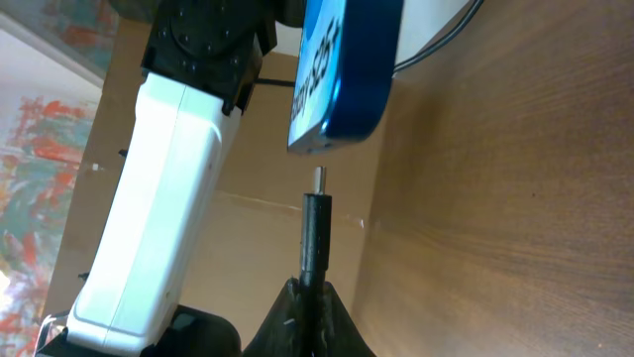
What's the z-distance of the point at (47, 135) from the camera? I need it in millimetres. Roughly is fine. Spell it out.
two thousand eighty-five millimetres
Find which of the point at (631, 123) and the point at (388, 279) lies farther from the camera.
the point at (388, 279)
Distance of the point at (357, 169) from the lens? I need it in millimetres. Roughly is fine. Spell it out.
eight hundred eighty millimetres
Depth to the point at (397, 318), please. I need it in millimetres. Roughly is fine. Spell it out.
five hundred seventy-two millimetres
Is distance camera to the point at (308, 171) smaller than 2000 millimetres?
yes
